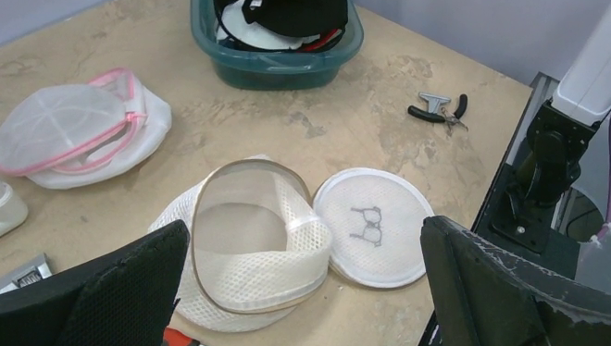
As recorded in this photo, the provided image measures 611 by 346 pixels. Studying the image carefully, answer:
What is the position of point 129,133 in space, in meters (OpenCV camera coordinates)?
(-0.205, -0.046, 0.475)

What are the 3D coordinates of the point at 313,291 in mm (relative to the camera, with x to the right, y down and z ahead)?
(8, 114, 387)

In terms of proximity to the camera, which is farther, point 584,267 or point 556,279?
point 584,267

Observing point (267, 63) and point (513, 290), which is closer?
point (513, 290)

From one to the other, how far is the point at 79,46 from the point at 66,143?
10.00 inches

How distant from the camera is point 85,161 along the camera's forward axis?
445 millimetres

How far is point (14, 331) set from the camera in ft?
0.234

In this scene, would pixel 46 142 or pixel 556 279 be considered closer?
pixel 556 279

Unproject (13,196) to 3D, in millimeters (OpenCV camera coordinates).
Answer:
(-290, 23, 413)

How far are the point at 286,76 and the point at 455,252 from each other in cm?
49.7

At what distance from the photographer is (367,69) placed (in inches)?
26.28

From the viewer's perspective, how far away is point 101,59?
611mm

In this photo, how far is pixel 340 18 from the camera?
21.86 inches

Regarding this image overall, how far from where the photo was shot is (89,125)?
470 millimetres

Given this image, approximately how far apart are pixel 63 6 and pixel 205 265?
0.569m

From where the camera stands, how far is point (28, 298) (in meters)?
0.083

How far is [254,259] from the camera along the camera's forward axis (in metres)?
0.372

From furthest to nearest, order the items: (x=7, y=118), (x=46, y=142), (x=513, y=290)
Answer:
(x=7, y=118)
(x=46, y=142)
(x=513, y=290)

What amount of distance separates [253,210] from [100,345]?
37.8 cm

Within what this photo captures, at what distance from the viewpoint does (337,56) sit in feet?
1.784

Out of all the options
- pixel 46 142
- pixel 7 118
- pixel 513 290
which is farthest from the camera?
pixel 7 118

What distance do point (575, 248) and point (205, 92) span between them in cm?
54.4

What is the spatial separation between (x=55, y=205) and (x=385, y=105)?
45.6cm
